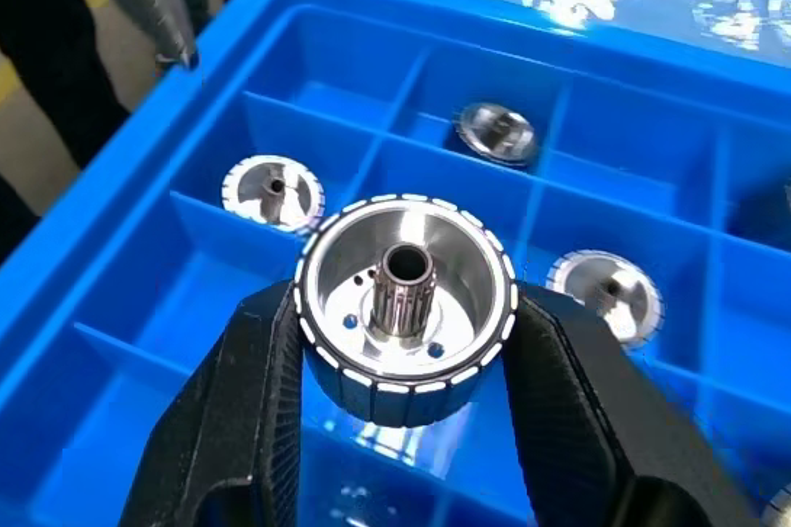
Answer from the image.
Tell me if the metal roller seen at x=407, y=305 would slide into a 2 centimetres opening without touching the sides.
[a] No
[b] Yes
a
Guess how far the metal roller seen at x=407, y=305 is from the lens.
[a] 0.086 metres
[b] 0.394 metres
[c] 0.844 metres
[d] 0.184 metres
a
